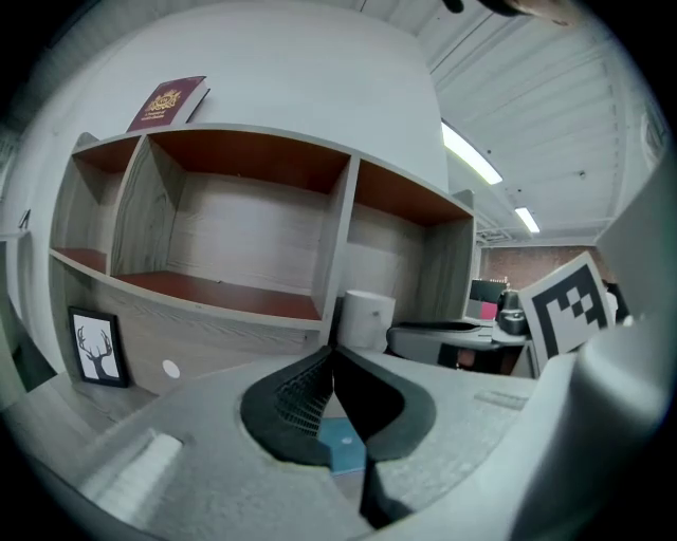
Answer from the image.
From where this photo was taken, how far away is the cup at (366, 318) (centimeters)? Number only.
21.7
From where this photo was taken, how far away is the spot at (208, 254) (centimeters)? Number only.
24.5
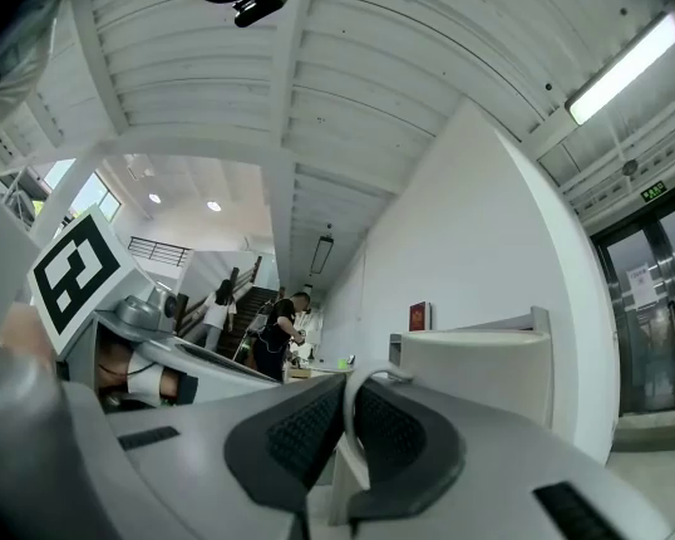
From where this photo was taken, how far away is the spot at (497, 313) (centimeters)? Number only.
57.7
From where this photo was taken, how far away is the spot at (423, 313) (centimeters)? Number only.
96.9
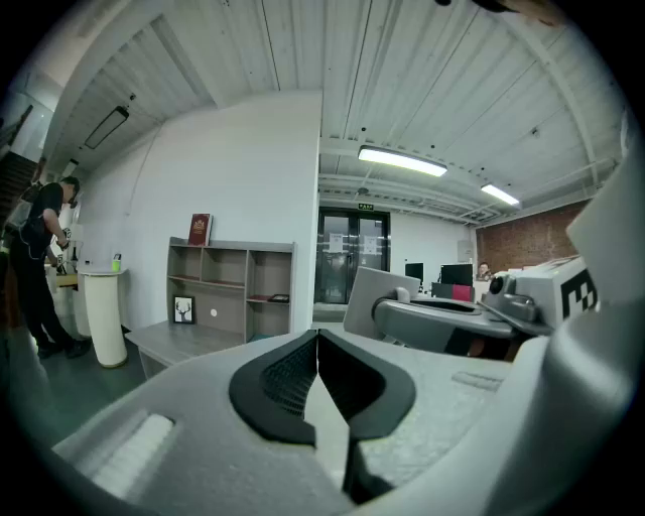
From where this photo was taken, how far away is the shelf at (227, 285) (centimeters)? Number only.
75.6
From where this photo was taken, how far away is the spot at (182, 210) (centimeters)? Number only.
91.3
